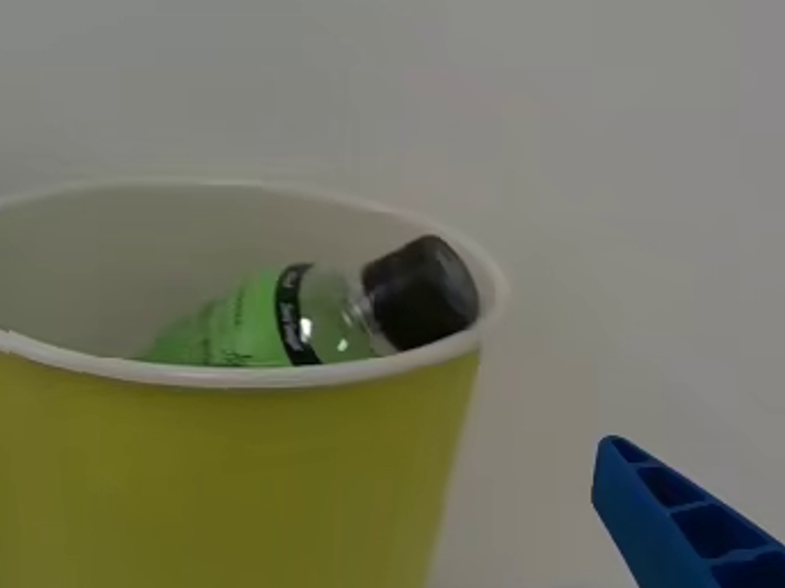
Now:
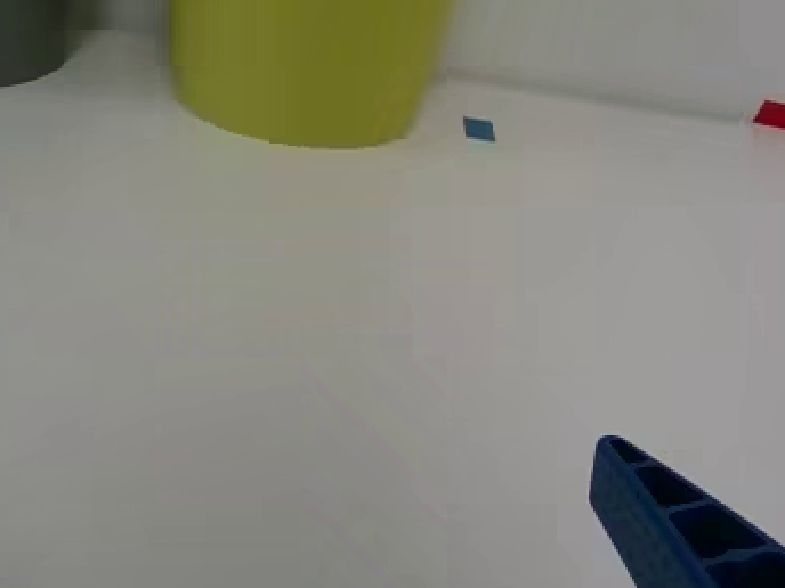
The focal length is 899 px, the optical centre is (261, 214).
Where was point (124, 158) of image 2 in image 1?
out of view
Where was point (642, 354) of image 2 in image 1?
out of view
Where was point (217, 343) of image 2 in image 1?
out of view
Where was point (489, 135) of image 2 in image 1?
out of view
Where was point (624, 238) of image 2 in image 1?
out of view
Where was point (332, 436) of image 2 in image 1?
out of view
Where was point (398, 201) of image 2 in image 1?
out of view
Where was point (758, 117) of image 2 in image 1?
out of view
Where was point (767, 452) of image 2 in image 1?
out of view
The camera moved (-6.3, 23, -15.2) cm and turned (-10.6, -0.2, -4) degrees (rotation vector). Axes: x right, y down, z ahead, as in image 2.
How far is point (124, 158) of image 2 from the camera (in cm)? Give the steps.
Same point in image 1: out of view, so can't triangulate
Estimated depth ≈ 46.5 cm
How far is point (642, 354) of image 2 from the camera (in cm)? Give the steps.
Same point in image 1: out of view, so can't triangulate
Estimated depth ≈ 35.5 cm
